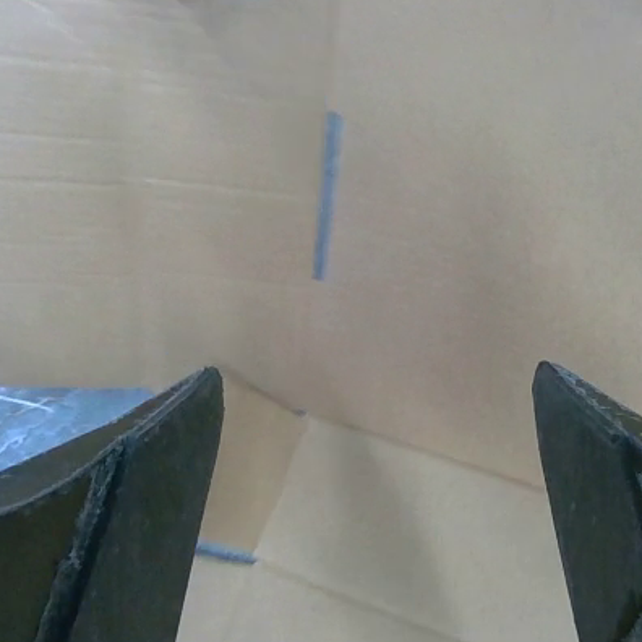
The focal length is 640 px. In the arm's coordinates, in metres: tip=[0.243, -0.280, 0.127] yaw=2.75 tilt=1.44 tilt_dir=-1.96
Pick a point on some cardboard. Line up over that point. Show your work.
Cardboard: pixel (620, 145)
Spot straight below the gripper: (392, 511)
Offset right in the picture ≈ 0.070 m
Offset up in the picture ≈ 0.072 m
Picture right, in the arm's axes = (cos(yaw), sin(yaw)) = (cos(2.75), sin(2.75)) = (-0.924, 0.382)
Picture up, in the arm's axes = (-sin(yaw), cos(yaw)) = (-0.382, -0.924)
Move = offset right × picture right + offset up × picture up = 0.070 × (-0.924, 0.382) + 0.072 × (-0.382, -0.924) = (-0.092, -0.040) m
Target = tip + move = (0.243, -0.280) + (-0.092, -0.040) = (0.151, -0.320) m
Distance to move = √((-0.092)² + (-0.040)²) = 0.100 m
Lined up to begin with (within 0.02 m)? 0.100 ≥ 0.02, so no
